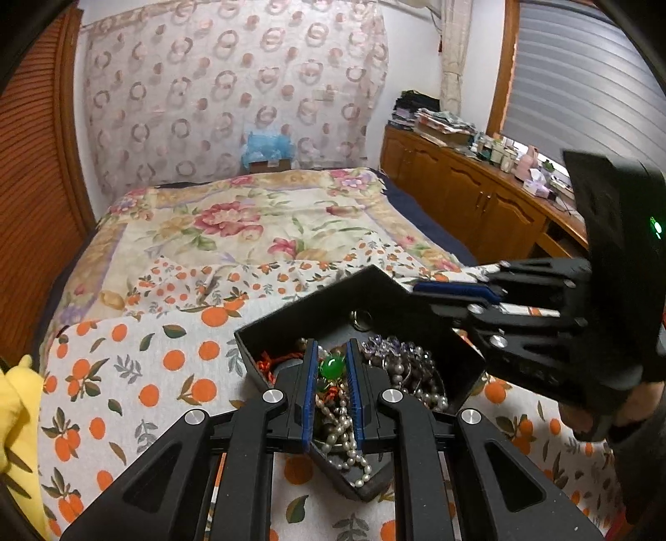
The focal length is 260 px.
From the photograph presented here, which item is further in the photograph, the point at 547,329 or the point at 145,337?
the point at 145,337

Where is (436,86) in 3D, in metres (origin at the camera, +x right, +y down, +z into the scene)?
(0.892, -1.690, 1.581)

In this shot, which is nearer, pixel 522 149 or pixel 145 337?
pixel 145 337

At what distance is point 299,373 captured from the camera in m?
0.094

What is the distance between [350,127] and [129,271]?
1814mm

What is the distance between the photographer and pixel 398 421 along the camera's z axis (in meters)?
0.068

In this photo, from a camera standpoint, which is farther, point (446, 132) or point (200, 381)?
point (446, 132)

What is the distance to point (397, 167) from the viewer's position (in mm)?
1893

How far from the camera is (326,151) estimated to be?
71.93 inches

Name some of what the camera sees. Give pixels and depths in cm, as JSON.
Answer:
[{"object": "black rectangular plastic tray", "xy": [291, 329], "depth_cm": 18.8}, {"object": "green bead", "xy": [332, 367], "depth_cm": 17.6}, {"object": "orange-print bedspread", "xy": [137, 375], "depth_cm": 16.5}]

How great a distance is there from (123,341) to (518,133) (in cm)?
212.4

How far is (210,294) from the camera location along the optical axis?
1.828ft

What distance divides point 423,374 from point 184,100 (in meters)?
1.975

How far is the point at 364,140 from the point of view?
185.6 cm

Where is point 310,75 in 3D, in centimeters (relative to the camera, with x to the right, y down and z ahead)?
(-16.3, -150.3, 139.0)

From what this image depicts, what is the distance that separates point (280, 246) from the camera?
2.547 feet

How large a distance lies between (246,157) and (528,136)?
2013 mm

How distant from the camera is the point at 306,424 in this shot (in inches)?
2.78
